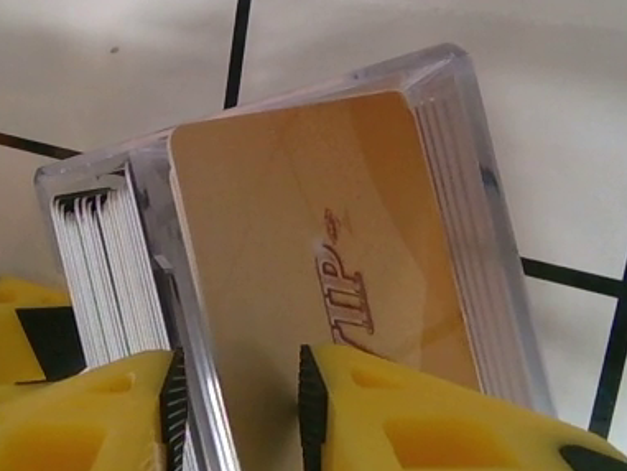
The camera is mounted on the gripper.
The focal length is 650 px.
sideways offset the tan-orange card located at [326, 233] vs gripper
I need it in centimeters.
1.4cm right
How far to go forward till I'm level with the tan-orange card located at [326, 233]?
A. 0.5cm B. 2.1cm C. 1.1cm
B.
